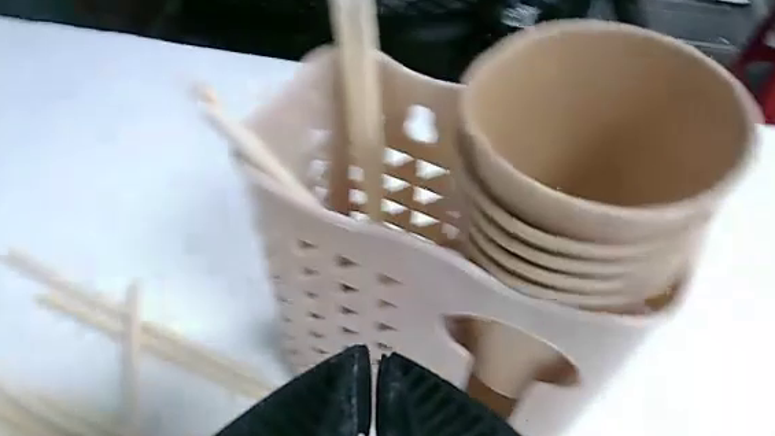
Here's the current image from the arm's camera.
<question>Measure the width of the brown paper cup seen at (x=609, y=133) from the image. Answer in centimeters.</question>
<answer>6.7 centimeters</answer>
<question>From the cream perforated basket seen at (x=386, y=287), how far is the brown paper cup seen at (x=609, y=133), in centimeters?</question>
<answer>8.2 centimeters</answer>
<question>How far back from the lens is the cream perforated basket seen at (x=386, y=287), in centimeters?</question>
<answer>20.1 centimeters</answer>
